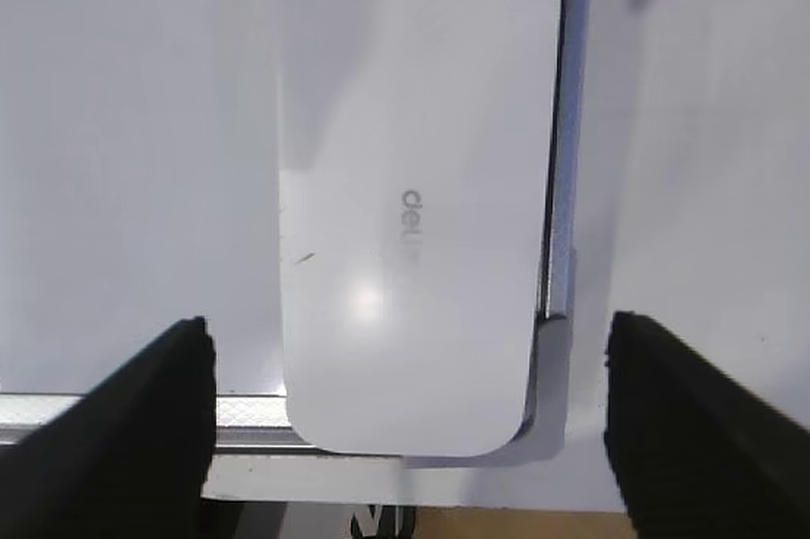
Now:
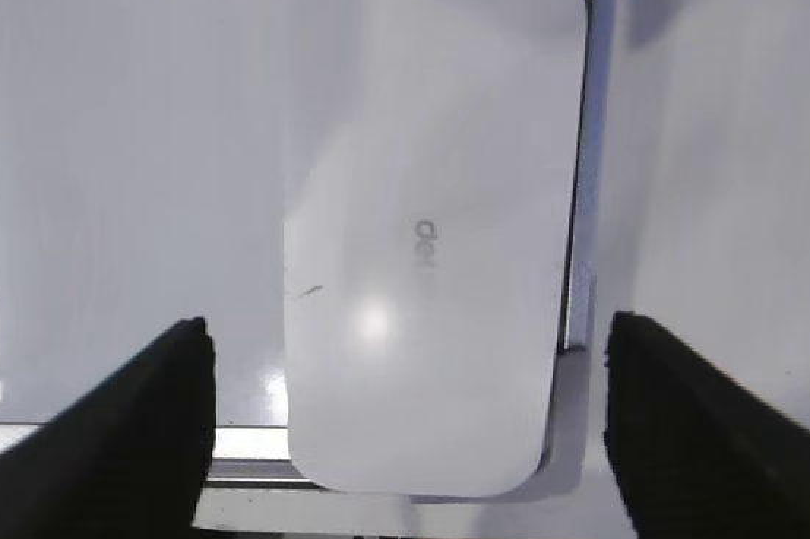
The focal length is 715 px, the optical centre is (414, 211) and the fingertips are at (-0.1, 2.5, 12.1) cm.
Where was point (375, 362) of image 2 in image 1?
[366, 332]
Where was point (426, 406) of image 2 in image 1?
[415, 371]
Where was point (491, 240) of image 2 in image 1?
[473, 210]
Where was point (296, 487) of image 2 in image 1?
[295, 452]
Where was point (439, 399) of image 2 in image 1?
[427, 364]
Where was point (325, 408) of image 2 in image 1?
[321, 375]
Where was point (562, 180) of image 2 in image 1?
[538, 153]
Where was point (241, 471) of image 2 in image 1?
[242, 438]
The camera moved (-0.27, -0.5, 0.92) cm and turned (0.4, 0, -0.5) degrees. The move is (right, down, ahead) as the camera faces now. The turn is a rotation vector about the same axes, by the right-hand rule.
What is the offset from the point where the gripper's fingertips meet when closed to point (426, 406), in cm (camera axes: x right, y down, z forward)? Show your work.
Match in image 1: (415, 371)
Lens distortion: small
With the camera's turn undone = (415, 371) rotated by (-0.4, 0, 0.5) degrees = (414, 376)
Parallax in y = 376 − 406 = -30 px
Pixels from centre = 376 − 211 = 165 px
Depth = (focal length × move down − pixels from centre × move ahead) ÷ parallax = (715 × (-0.5) − 165 × 0.92) ÷ (-30) = (-357.5 − 151.8) ÷ (-30) = -509.3 ÷ (-30) = 17.0 cm
Right of the camera = (x − centre x) × depth ÷ focal length = (426 − 414) × 17.0 ÷ 715 = 0.3 cm
Down from the camera = (y − centre y) × depth ÷ focal length = (406 − 211) × 17.0 ÷ 715 = 4.6 cm
From the fingertips = (right, down, depth) − fingertips = (0.3, 4.6, 17.0) − (-0.1, 2.5, 12.1) = (0.4, 2.1, 4.9) cm
If I closed now, would that point be between the fingertips? no
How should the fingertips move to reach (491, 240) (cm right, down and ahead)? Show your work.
Match in image 1: (473, 210)
Lens distortion: small
With the camera's turn undone = (473, 210) rotated by (-0.4, 0, 0.5) degrees = (473, 216)
Parallax in y = 216 − 240 = -24 px
Pixels from centre = 216 − 211 = 5 px
Depth = (focal length × move down − pixels from centre × move ahead) ÷ parallax = (715 × (-0.5) − 5 × 0.92) ÷ (-24) = (-357.5 − 4.6) ÷ (-24) = -362.1 ÷ (-24) = 15.1 cm
Right of the camera = (x − centre x) × depth ÷ focal length = (491 − 414) × 15.1 ÷ 715 = 1.6 cm
Down from the camera = (y − centre y) × depth ÷ focal length = (240 − 211) × 15.1 ÷ 715 = 0.6 cm
From the fingertips = (right, down, depth) − fingertips = (1.6, 0.6, 15.1) − (-0.1, 2.5, 12.1) = (1.7, -1.9, 3.0) cm
If I closed now, would that point be between the fingertips? no
